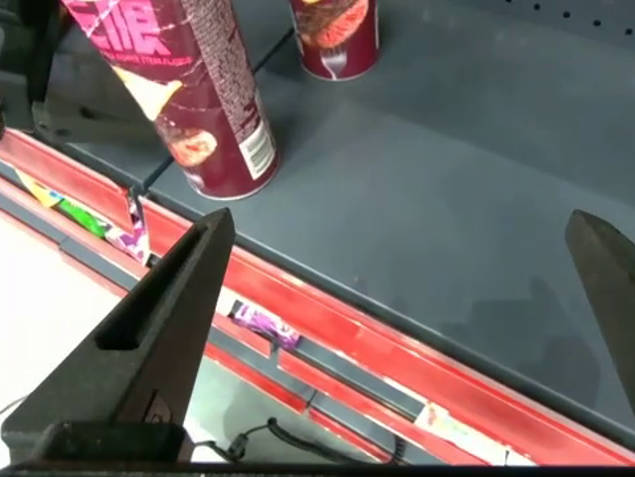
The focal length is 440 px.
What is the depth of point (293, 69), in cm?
35.4
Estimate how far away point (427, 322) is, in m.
0.244
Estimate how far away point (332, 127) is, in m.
0.320
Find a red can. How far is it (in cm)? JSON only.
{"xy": [168, 41], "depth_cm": 18.4}
